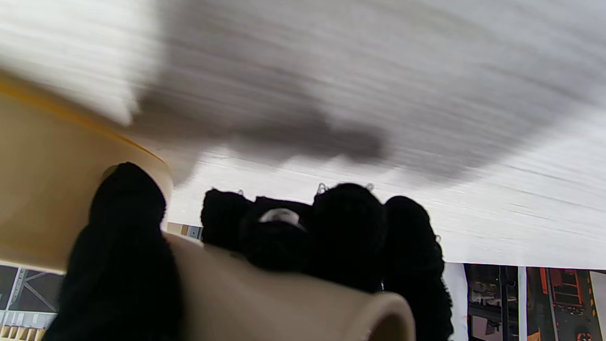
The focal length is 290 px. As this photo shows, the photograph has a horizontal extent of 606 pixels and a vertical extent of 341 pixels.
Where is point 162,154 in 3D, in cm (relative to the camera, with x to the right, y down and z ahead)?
(-6.2, -0.7, 12.8)

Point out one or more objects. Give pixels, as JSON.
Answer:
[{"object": "dustpan handle", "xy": [266, 316]}]

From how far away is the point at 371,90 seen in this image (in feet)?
0.223

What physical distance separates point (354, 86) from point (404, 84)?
0.035 feet

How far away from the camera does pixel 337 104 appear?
0.075 m

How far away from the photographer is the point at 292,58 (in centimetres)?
6.1

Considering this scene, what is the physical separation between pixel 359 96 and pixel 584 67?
0.134 feet

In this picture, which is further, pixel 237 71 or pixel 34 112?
pixel 34 112

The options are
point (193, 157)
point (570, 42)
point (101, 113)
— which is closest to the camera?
point (570, 42)

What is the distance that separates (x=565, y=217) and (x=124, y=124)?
0.200 metres

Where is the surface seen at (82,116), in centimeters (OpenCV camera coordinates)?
(-7.4, -1.8, 9.7)

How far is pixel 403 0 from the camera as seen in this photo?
45 mm

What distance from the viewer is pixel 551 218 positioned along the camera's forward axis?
0.149 m

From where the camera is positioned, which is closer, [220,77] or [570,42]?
[570,42]

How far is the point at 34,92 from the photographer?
3.50 inches

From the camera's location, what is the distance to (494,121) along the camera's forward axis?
0.238 ft

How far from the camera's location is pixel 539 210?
13.9 cm
